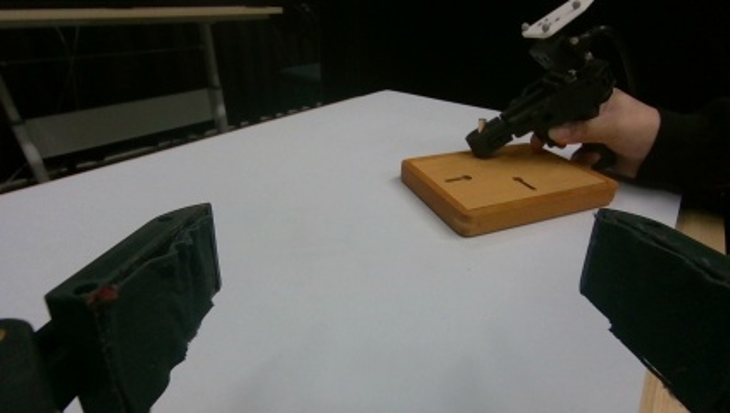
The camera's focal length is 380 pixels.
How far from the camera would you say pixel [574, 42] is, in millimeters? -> 321 mm.
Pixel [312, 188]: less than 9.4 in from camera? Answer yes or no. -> No.
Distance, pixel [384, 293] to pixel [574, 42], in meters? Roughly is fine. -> 0.27 m.
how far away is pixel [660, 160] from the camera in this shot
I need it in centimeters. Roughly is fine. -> 36 cm.
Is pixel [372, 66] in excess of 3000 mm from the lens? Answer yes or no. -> No.
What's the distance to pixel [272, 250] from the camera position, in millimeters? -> 283 mm.
